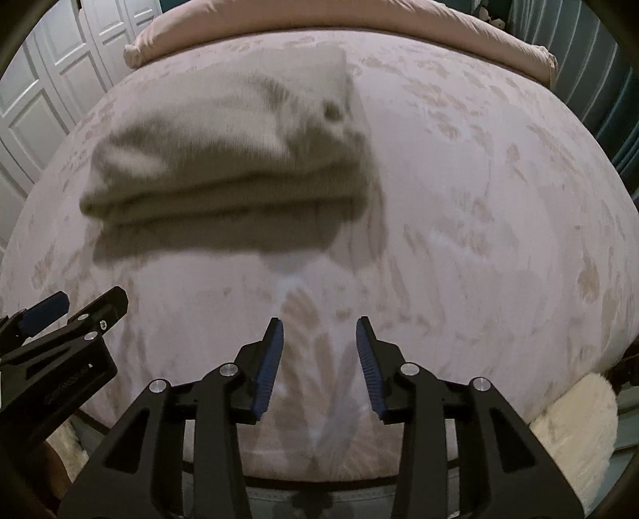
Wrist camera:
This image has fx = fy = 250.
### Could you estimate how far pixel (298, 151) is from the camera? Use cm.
12.8 cm

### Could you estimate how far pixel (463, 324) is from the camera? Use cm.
12.9 cm

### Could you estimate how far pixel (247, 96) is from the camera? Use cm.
14.5 cm

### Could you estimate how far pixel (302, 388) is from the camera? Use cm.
11.8 cm

